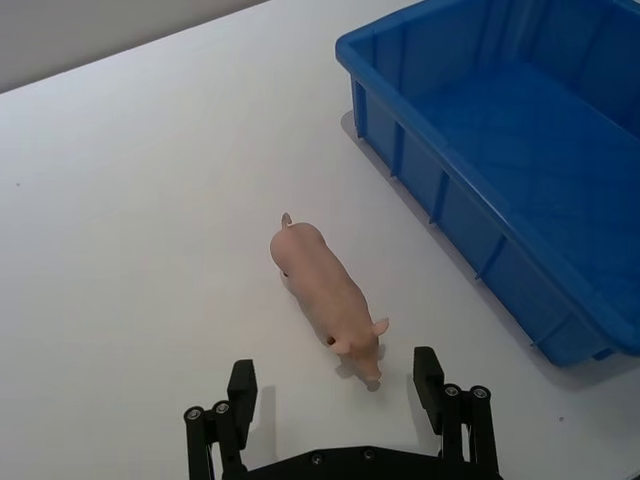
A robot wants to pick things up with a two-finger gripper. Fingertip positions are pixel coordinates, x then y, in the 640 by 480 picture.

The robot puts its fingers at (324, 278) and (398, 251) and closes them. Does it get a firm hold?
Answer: No

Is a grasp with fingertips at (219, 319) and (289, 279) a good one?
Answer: No

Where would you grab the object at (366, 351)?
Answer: [[286, 323], [361, 276]]

